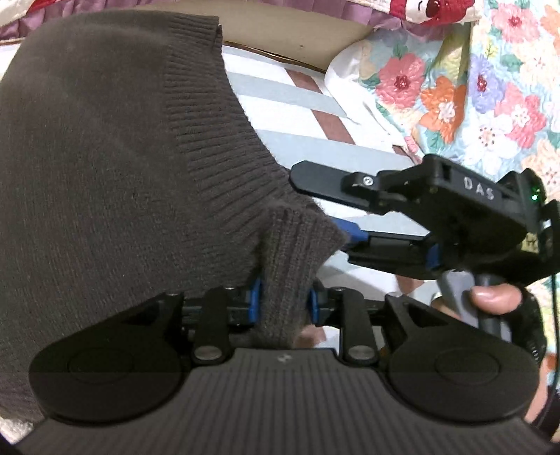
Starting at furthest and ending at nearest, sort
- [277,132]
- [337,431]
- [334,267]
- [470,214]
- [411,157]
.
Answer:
[411,157] → [277,132] → [334,267] → [470,214] → [337,431]

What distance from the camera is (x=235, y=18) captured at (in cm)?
36.5

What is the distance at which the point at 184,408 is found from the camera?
43mm

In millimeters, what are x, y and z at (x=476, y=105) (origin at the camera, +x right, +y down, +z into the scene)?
(462, -271, 457)

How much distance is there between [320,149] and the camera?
367 millimetres

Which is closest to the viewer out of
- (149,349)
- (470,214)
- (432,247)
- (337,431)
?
(337,431)

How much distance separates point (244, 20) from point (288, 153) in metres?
0.293

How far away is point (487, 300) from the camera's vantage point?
0.103 m

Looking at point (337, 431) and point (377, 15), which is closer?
point (337, 431)

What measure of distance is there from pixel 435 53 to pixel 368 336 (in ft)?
2.342

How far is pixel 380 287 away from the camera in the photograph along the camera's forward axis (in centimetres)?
28.9

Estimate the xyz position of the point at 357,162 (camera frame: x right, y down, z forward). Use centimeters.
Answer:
(11.9, -9.2, 40.5)

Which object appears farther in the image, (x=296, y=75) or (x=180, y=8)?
(x=296, y=75)

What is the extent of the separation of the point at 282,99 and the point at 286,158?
0.137m

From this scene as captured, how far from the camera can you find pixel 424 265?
155 millimetres

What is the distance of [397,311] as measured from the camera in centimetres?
8.1

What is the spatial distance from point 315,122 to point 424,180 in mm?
339

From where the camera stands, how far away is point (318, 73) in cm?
52.5

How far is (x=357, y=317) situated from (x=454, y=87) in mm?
680

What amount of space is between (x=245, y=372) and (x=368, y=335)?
37 millimetres

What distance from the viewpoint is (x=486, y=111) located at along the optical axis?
0.443 metres

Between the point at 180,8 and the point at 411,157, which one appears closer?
the point at 180,8

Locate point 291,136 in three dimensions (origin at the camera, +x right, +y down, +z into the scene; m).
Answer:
(0.011, -0.114, 0.349)
